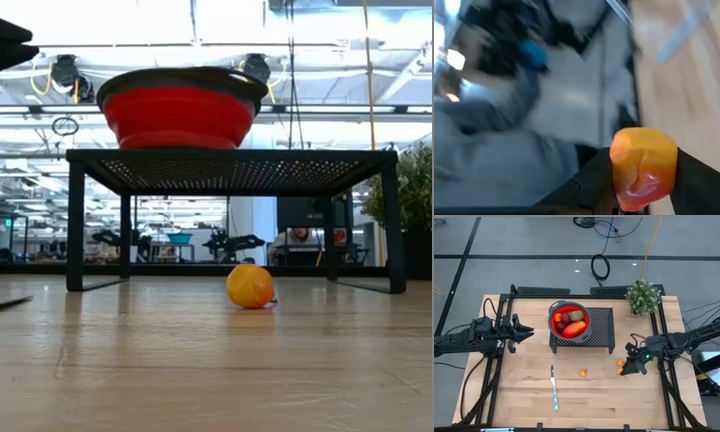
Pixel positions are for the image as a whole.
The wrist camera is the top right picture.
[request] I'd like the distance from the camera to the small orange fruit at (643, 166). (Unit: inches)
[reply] 3.4 in
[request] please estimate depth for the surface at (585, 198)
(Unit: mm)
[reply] 61 mm
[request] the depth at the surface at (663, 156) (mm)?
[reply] 87 mm
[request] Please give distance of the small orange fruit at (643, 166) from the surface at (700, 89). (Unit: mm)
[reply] 282 mm
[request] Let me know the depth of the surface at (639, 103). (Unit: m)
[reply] 0.467 m
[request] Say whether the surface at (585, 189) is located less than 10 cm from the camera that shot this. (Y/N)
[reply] Y
